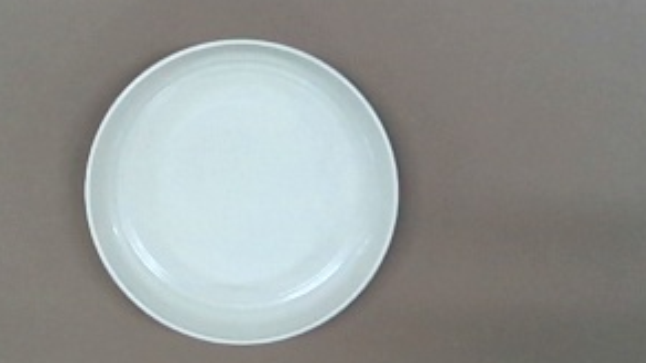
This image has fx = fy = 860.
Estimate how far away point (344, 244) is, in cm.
56.6
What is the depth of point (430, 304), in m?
0.583
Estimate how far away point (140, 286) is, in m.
0.565
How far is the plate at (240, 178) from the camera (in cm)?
54.9
